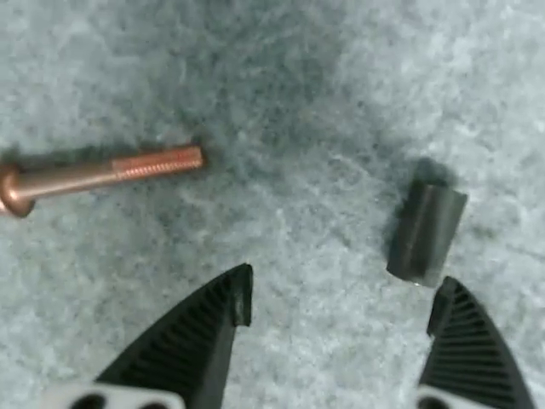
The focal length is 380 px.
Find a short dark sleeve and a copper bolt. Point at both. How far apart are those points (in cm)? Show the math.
Short dark sleeve: pixel (427, 230), depth: about 13.1 cm
Copper bolt: pixel (94, 176), depth: about 13.7 cm
Difference in the image plane: about 11.7 cm
Depth difference = 13.7 - 13.1 = 0.6 cm
Distance = sqrt(difference in the image plane^2 + depth difference^2) = sqrt(11.7^2 + 0.6^2) = 11.7 cm
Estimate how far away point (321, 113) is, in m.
0.138
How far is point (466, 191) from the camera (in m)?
0.140
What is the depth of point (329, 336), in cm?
14.8
